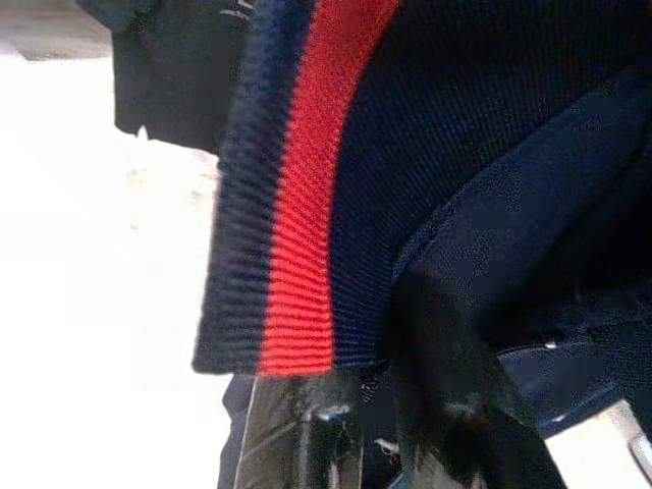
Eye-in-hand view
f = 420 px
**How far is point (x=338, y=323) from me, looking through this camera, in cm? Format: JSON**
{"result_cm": 6.4}

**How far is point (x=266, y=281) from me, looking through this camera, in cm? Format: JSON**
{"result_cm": 5.5}

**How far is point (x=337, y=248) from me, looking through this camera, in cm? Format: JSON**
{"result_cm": 6.5}

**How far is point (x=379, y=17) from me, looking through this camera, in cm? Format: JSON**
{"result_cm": 6.3}

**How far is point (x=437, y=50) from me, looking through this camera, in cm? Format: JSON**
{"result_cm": 7.2}

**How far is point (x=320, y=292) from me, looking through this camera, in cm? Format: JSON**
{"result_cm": 6.1}

